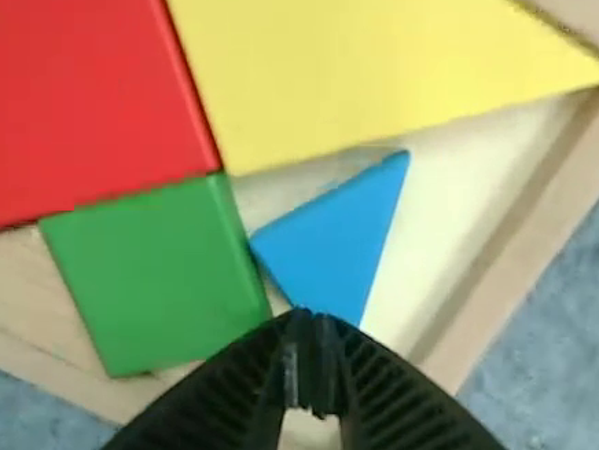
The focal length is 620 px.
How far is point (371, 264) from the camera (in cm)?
12.0
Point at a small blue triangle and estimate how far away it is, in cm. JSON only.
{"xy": [334, 241], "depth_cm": 11.8}
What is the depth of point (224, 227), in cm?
11.6
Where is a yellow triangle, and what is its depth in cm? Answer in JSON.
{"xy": [338, 6], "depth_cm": 10.2}
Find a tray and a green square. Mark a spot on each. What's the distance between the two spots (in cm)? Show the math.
Tray: pixel (585, 176), depth: about 11.3 cm
Green square: pixel (153, 274), depth: about 11.9 cm
Gap across the image: about 8.3 cm
Depth gap = 11.9 - 11.3 = 0.6 cm
Distance = sqrt(gap across the image^2 + depth gap^2) = sqrt(8.3^2 + 0.6^2) = 8.3 cm
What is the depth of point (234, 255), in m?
0.118
